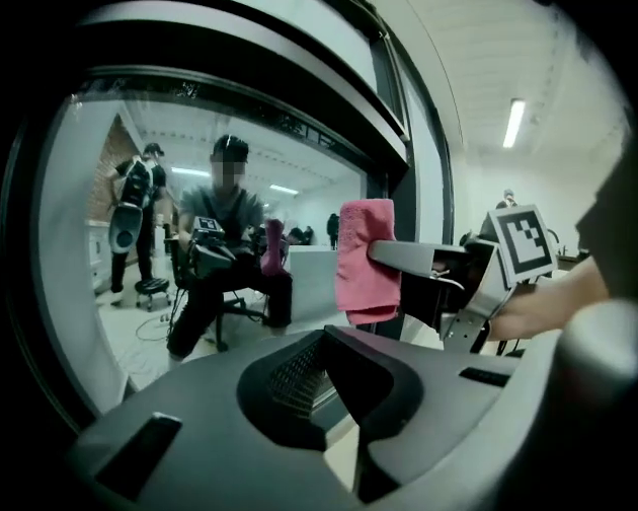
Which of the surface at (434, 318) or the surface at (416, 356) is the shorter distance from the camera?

The surface at (416, 356)

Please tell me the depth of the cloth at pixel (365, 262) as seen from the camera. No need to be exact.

Approx. 16 centimetres

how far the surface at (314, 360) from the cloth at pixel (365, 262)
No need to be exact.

Approx. 11 centimetres

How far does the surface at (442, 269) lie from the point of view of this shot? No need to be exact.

Approx. 11 centimetres

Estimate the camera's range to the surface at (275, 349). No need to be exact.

Approx. 7 centimetres

